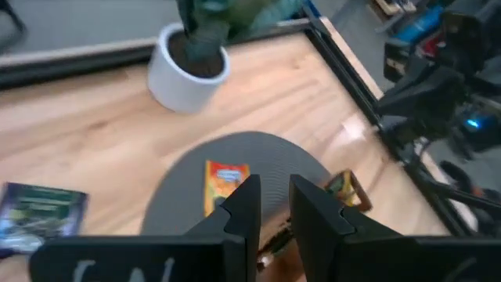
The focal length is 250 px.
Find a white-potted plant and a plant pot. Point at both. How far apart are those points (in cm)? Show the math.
White-potted plant: pixel (189, 67), depth ≈ 31.0 cm
Plant pot: pixel (183, 91), depth ≈ 31.7 cm
Difference in the image plane ≈ 2.9 cm
Depth difference = 31.7 - 31.0 = 0.7 cm
Distance = √(difference in the image plane² + depth difference²) = √(2.9² + 0.7²) = 3.0 cm
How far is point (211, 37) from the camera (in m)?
0.26
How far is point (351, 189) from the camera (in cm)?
38.3
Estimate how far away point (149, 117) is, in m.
0.33
